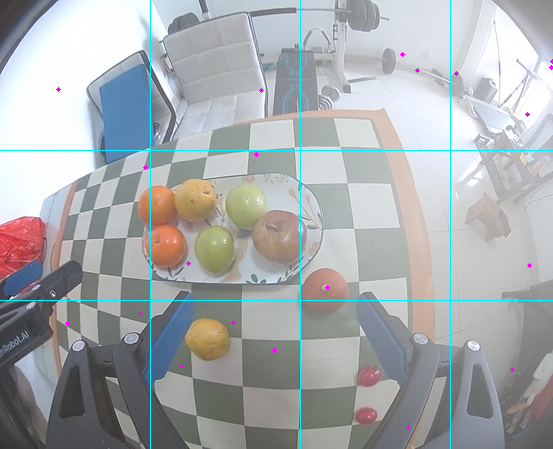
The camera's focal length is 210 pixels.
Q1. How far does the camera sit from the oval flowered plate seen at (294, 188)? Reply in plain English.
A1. The oval flowered plate seen at (294, 188) lies at roughly 288 mm from the camera.

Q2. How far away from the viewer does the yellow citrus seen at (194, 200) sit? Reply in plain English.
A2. The distance from the camera to the yellow citrus seen at (194, 200) is 258 mm.

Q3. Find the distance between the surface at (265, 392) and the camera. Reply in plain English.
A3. The surface at (265, 392) appears at a camera distance of 231 mm.

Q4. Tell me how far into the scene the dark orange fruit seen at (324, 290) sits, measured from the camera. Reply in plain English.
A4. The camera sees the dark orange fruit seen at (324, 290) at a depth of 214 mm.

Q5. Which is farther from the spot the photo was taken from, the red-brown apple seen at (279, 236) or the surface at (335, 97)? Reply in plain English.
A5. Out of the red-brown apple seen at (279, 236) and the surface at (335, 97), the one further from the camera is the surface at (335, 97).

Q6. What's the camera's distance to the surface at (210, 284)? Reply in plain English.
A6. In camera coordinates, the surface at (210, 284) has a depth of 285 mm.

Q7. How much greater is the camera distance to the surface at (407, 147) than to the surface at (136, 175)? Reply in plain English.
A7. The depth of the surface at (407, 147) exceeds that of the surface at (136, 175) by 739 mm.

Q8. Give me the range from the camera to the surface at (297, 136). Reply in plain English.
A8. In camera coordinates, the surface at (297, 136) has a depth of 341 mm.

